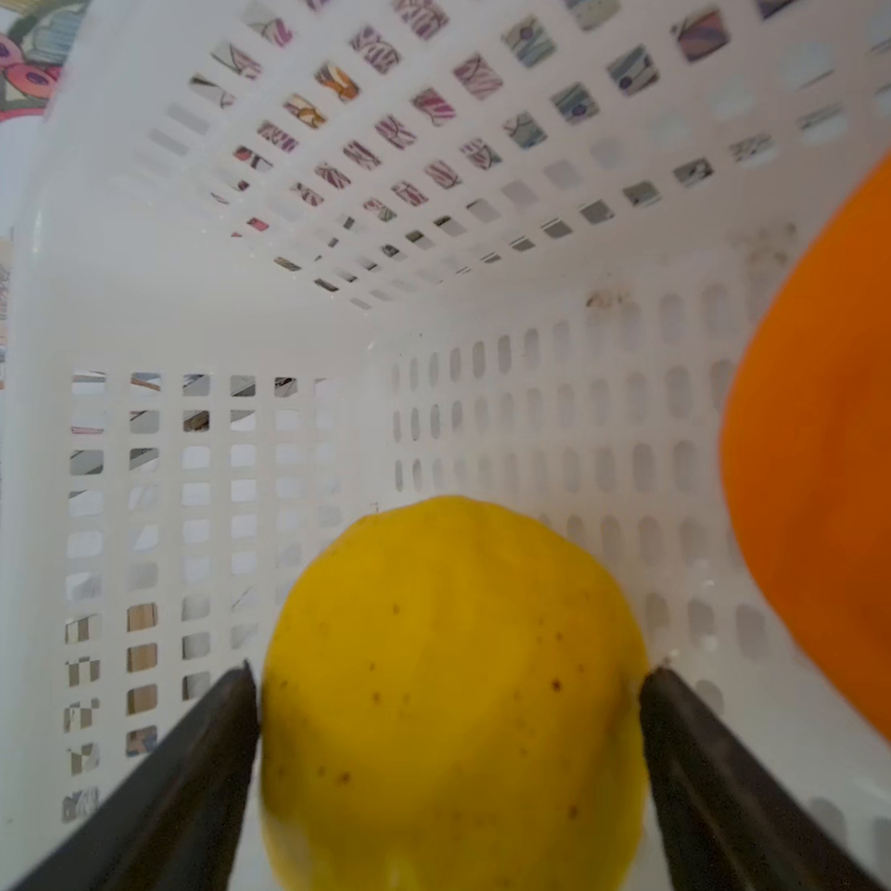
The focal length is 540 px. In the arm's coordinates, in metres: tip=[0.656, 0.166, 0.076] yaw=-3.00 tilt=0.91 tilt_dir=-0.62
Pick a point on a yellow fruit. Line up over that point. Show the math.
Yellow fruit: pixel (451, 688)
Going straight down, the gripper lands at: (448, 706)
Error right in the image ≈ 0.012 m
Error up in the image ≈ 0.009 m
Image right, in the arm's axes = (cos(yaw), sin(yaw)) = (cos(-3.00), sin(-3.00)) = (-0.990, -0.141)
Image up, in the arm's axes = (-sin(yaw), cos(yaw)) = (0.141, -0.990)
Move = error right * image right + error up * image up = 0.012 * (-0.990, -0.141) + 0.009 * (0.141, -0.990) = (-0.011, -0.011) m
Goal = tip + move = (0.656, 0.166) + (-0.011, -0.011) = (0.645, 0.155) m
Distance to move = sqrt((-0.011)^2 + (-0.011)^2) = 0.016 m
Already lined up (within 0.02 m)? 0.016 < 0.02, so yes
